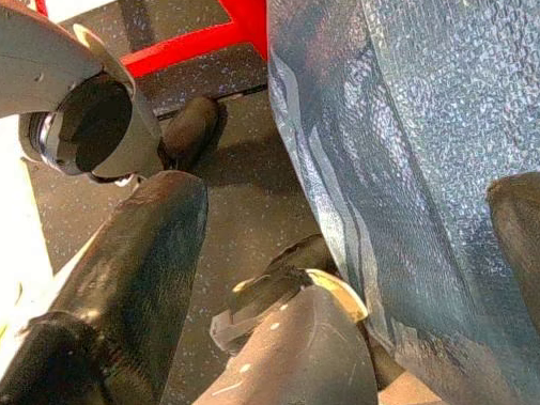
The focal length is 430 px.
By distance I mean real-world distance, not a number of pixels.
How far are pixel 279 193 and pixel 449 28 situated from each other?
577 mm

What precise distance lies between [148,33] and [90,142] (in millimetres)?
489

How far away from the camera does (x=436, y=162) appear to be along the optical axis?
0.526 feet

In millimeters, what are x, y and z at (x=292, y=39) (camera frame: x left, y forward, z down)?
(-15, 294, -112)

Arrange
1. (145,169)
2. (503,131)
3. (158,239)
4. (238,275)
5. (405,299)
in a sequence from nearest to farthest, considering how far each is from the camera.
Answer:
1. (158,239)
2. (503,131)
3. (405,299)
4. (145,169)
5. (238,275)

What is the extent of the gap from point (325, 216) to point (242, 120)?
0.404m

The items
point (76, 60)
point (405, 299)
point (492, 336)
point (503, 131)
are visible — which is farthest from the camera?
point (76, 60)

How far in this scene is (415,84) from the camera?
0.157m

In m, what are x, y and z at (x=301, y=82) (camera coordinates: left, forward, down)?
(-0.022, 0.301, -0.084)

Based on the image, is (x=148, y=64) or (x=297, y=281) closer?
(x=297, y=281)

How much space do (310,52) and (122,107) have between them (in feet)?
0.629

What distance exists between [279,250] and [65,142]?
423 mm

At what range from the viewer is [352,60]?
0.199 m

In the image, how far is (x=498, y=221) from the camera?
3.89 inches

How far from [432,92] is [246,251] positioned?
589mm

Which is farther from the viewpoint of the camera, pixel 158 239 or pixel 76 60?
pixel 76 60

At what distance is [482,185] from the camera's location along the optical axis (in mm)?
139

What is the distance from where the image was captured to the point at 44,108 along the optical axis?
314 mm

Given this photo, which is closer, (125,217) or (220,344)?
(125,217)

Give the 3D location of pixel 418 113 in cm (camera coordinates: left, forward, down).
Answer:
(-5.6, 16.1, -3.4)

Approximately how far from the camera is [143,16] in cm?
78.1

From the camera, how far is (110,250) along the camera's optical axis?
6.6cm

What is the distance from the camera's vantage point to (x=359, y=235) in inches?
11.46
